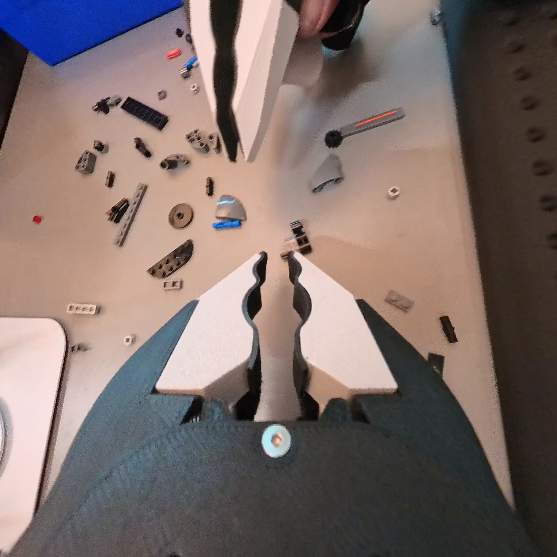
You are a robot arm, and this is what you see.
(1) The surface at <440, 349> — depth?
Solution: About 5.7 inches
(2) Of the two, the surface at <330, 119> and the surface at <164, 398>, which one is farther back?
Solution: The surface at <330, 119>
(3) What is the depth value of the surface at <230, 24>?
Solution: About 4.8 inches
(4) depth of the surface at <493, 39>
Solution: About 6.1 inches
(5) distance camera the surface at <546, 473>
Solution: About 4.4 inches
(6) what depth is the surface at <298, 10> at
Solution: About 3.9 inches
